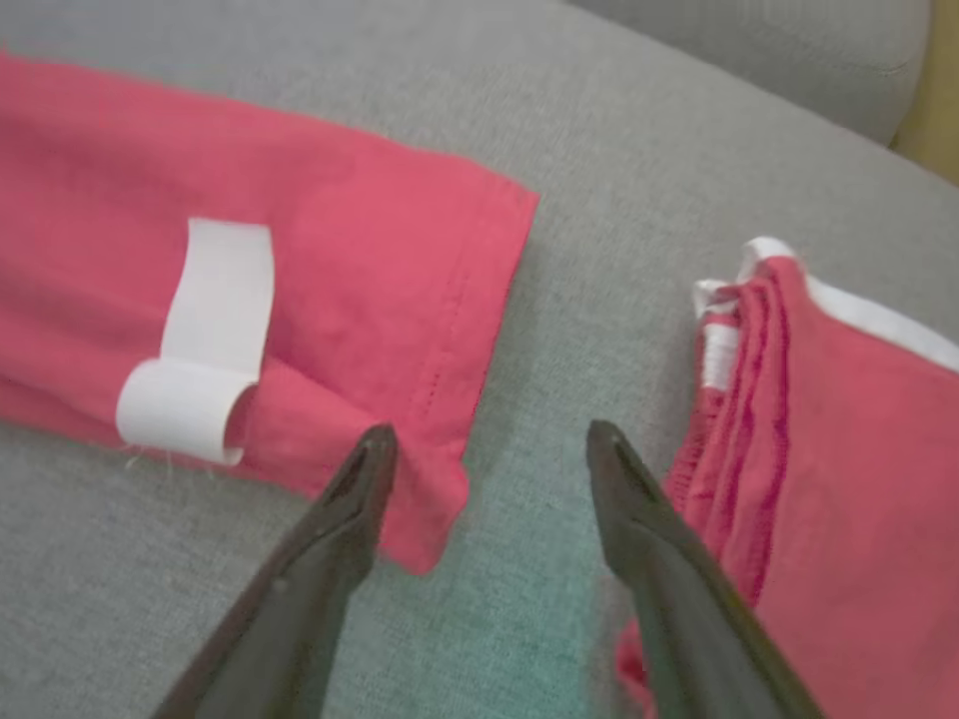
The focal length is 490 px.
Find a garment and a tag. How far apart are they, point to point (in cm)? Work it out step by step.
Garment: at (43, 201), depth ≈ 12.5 cm
Tag: at (209, 329), depth ≈ 11.3 cm
Gap in the image plane ≈ 6.4 cm
Depth gap = 12.5 - 11.3 = 1.2 cm
Straight-line distance = sqrt(gap in the image plane^2 + depth gap^2) = sqrt(6.4^2 + 1.2^2) = 6.5 cm
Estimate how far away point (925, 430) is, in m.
0.135
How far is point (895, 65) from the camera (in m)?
0.328
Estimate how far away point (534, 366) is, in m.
0.156
